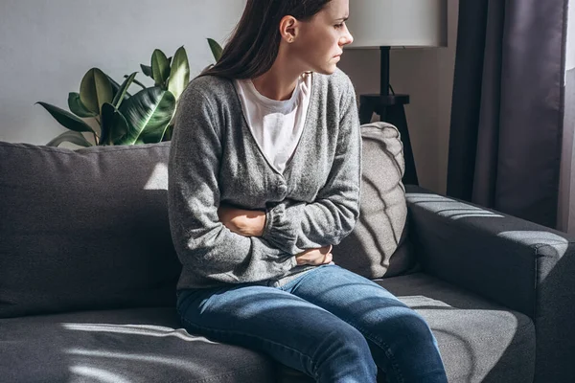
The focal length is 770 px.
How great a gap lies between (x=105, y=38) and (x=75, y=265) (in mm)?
821

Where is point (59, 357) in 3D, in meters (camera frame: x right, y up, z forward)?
(-0.43, -0.31, 1.45)

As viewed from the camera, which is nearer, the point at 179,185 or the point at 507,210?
the point at 179,185

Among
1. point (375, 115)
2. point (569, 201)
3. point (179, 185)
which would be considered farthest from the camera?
point (375, 115)

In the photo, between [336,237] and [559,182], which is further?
[559,182]

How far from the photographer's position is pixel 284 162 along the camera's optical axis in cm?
164

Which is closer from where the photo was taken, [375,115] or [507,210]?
[507,210]

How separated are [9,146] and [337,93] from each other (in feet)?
2.46

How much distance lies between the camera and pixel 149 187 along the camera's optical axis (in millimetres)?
1801

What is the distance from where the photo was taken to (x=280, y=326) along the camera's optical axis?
4.74 ft

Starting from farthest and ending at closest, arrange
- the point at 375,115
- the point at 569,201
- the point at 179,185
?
the point at 375,115 → the point at 569,201 → the point at 179,185

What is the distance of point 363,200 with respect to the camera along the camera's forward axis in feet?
6.57

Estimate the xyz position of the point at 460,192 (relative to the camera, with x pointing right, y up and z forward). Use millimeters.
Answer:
(557, -5, 2482)

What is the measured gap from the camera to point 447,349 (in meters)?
1.58

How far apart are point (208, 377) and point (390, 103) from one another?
1251 millimetres

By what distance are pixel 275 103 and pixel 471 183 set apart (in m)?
1.05

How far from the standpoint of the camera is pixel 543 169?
2.18 m

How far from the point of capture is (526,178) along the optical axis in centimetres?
220

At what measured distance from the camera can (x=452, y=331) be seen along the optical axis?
1.62 m

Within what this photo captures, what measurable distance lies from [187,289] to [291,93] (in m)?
0.48

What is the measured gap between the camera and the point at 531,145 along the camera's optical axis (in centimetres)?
218

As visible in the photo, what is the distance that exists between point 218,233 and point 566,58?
118 centimetres

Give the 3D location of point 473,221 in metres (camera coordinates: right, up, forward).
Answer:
(0.45, -0.07, 1.88)
